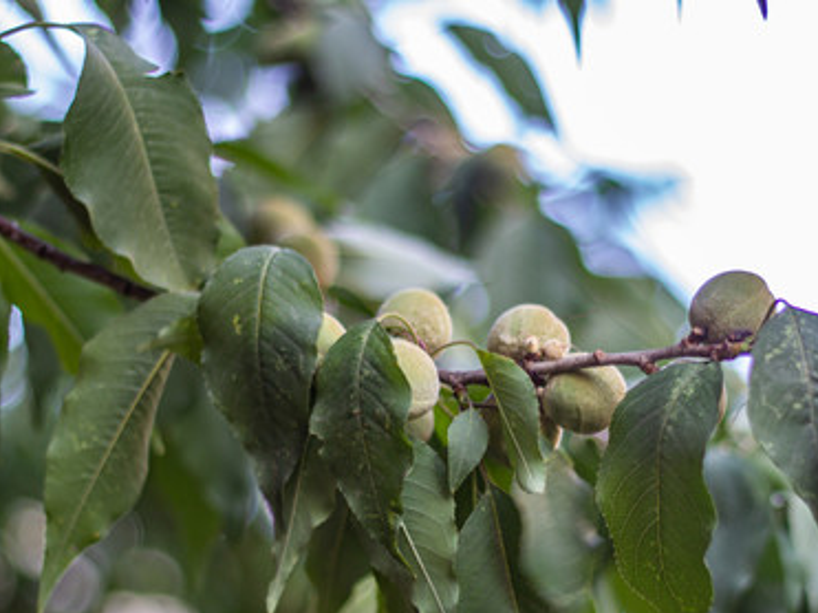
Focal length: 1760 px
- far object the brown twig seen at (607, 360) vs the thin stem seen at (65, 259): thin stem
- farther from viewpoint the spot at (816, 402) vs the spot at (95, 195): spot at (95, 195)
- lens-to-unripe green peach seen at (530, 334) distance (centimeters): 58
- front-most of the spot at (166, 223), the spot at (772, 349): spot at (772, 349)
